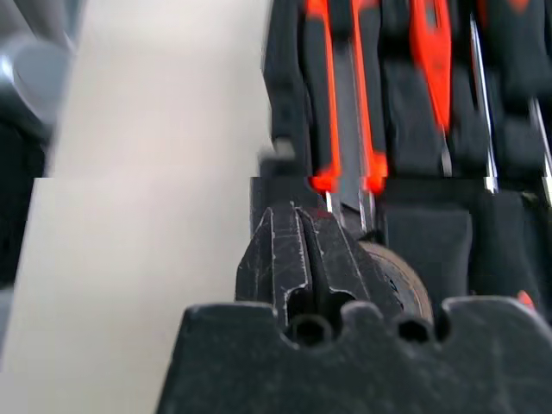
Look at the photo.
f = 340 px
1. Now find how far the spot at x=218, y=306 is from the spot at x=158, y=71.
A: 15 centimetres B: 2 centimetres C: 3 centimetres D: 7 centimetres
A
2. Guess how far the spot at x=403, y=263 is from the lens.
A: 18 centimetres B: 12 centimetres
B
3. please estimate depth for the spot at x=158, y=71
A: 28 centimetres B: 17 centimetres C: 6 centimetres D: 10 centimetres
B
